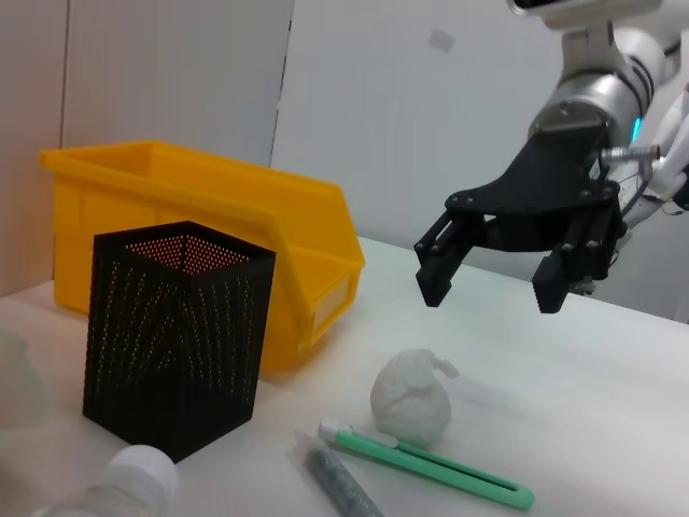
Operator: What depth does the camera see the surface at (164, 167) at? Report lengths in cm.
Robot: 58.1 cm or so.
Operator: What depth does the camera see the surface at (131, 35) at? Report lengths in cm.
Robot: 57.1 cm or so.
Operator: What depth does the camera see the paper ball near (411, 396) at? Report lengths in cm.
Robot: 39.1 cm or so.
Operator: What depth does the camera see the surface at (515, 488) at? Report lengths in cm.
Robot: 37.7 cm or so.
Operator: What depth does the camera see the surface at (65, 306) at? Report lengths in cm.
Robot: 51.1 cm or so.
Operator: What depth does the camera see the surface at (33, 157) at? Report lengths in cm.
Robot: 50.4 cm or so.
